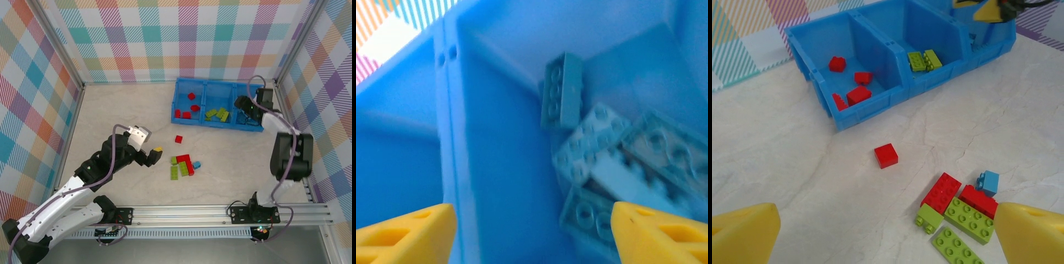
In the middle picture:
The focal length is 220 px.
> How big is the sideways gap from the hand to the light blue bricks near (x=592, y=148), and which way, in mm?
Right: 48 millimetres
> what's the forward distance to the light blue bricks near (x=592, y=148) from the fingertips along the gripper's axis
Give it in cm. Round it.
8 centimetres
